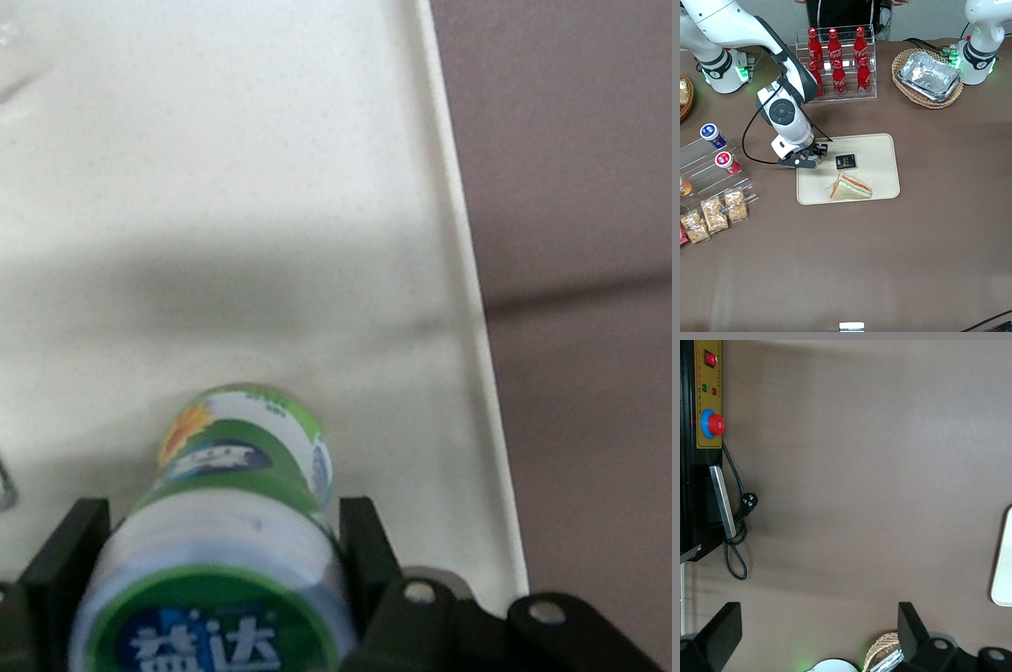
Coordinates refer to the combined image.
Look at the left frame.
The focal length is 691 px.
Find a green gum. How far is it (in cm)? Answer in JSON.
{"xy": [219, 574], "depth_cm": 11.6}
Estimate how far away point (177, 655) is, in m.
0.120
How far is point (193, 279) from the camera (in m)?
0.197
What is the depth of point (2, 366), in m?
0.207
